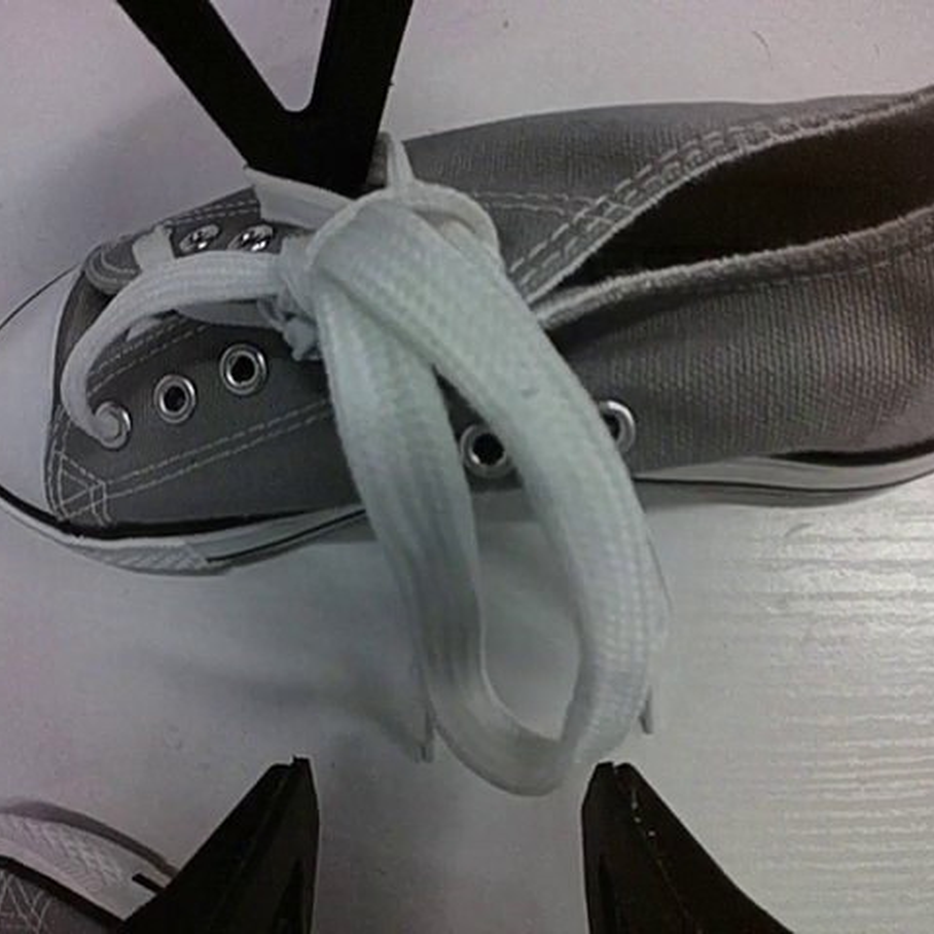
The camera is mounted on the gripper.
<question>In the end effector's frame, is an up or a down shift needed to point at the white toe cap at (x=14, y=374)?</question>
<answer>Up</answer>
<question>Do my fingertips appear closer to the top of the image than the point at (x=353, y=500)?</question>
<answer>No</answer>
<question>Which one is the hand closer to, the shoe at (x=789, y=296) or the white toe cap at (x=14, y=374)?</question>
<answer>The shoe</answer>
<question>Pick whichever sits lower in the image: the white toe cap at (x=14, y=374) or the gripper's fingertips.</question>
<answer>The gripper's fingertips</answer>
